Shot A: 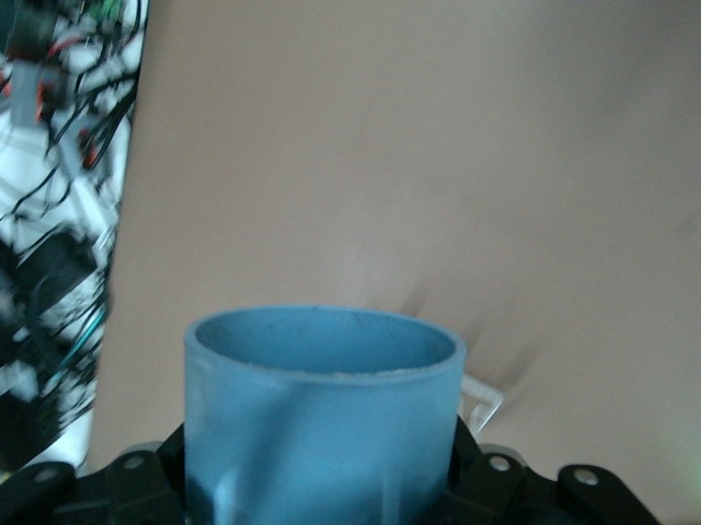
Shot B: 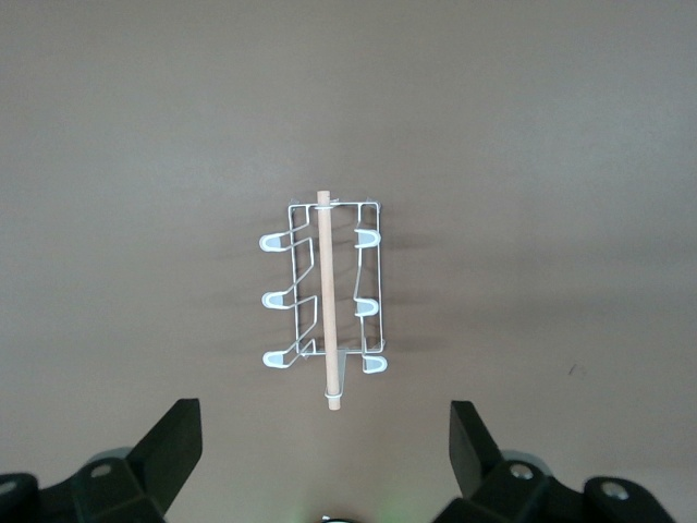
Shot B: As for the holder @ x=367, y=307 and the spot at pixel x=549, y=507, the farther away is the holder @ x=367, y=307.
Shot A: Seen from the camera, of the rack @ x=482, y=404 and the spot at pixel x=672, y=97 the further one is the rack @ x=482, y=404.
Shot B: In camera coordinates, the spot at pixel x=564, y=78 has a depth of 0.591 m.
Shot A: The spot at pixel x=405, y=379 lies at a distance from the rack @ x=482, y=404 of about 0.557 m.
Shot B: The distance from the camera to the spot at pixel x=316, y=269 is 0.642 m.
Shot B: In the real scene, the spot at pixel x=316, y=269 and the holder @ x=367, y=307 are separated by 0.180 m, point to point.
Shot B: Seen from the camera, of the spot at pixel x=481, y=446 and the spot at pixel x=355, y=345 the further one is the spot at pixel x=355, y=345.
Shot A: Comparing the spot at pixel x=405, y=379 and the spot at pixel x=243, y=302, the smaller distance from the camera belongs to the spot at pixel x=405, y=379.
